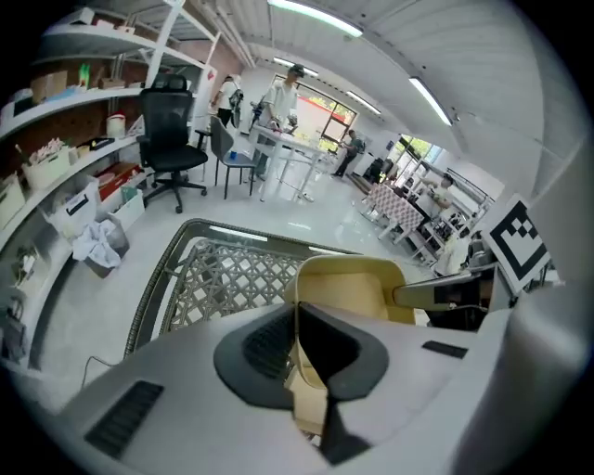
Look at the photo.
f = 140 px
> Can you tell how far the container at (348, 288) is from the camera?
Around 0.152 meters.
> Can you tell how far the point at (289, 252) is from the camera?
Around 0.383 meters.
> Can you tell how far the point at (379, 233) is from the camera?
Around 2.375 meters.
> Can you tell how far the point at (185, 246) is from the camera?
Around 0.267 meters.
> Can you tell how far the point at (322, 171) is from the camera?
Around 4.075 meters.
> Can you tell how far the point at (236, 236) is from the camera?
Around 0.346 meters.
